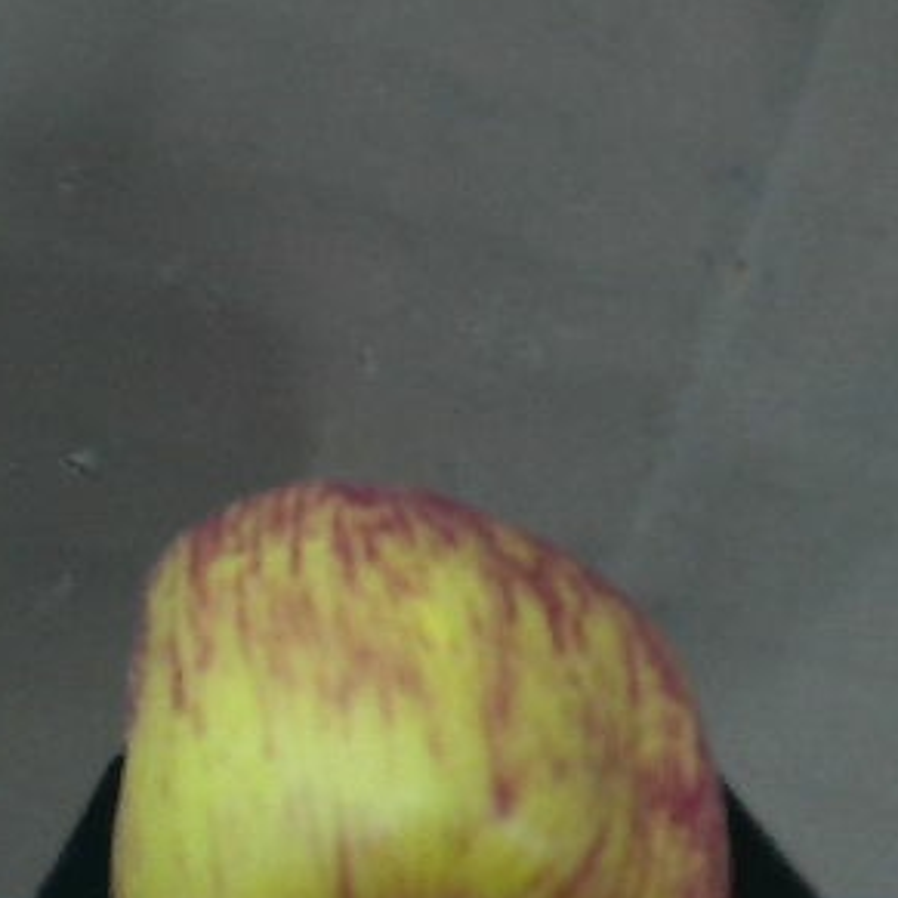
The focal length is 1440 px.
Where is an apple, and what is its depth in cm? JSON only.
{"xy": [424, 834], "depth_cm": 10.8}
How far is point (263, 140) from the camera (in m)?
0.201
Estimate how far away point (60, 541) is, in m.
0.218
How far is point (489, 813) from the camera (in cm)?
10.9
